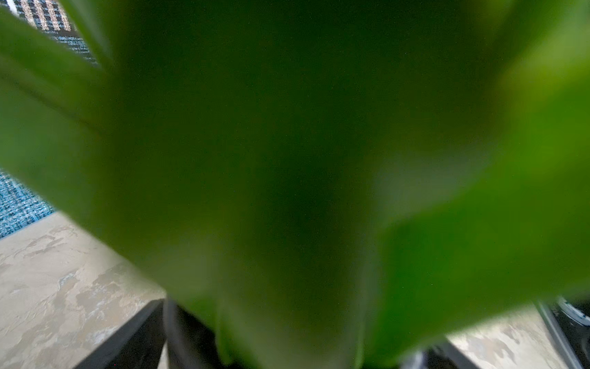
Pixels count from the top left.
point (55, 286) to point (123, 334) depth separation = 191 mm
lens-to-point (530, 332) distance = 306 mm
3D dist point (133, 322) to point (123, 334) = 5 mm
